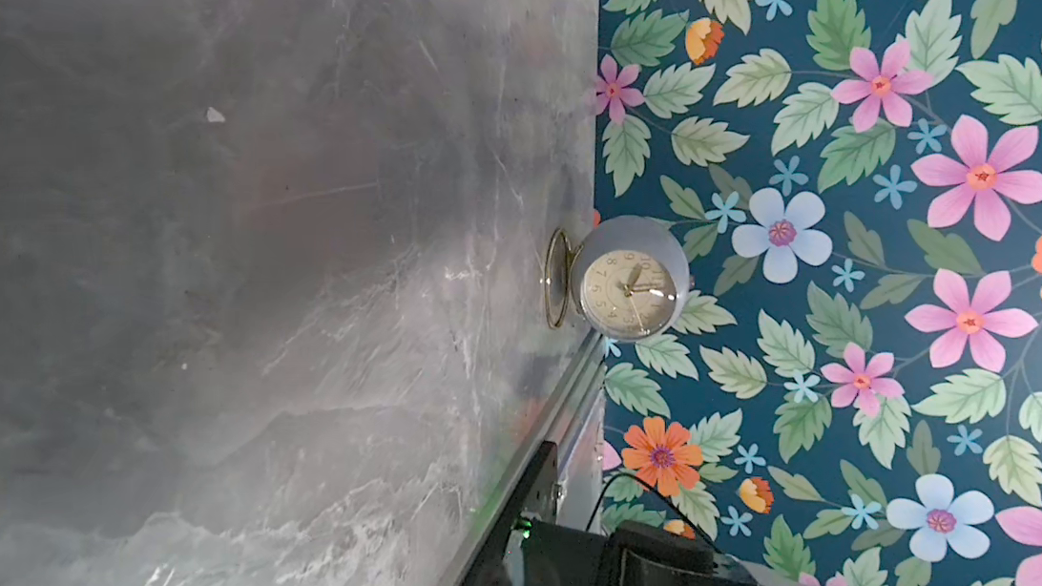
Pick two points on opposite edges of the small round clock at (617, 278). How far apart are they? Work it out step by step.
Actual size ~ 8.7 cm
Edges: (613, 219), (622, 339)
Apparent size = sqrt((622 - 613)**2 + (339 - 219)**2) = 120 px
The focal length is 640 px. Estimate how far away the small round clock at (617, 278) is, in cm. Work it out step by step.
Depth = focal length * actual size / apparent size = 640 * 8.7 / 120 = 46.4 cm
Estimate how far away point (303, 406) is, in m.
0.209
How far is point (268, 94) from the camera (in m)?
0.183
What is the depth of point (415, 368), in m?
0.281
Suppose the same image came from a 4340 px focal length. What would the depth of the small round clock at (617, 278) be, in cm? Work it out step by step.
Depth = focal length * actual size / apparent size = 4340 * 8.7 / 120 = 314.6 cm
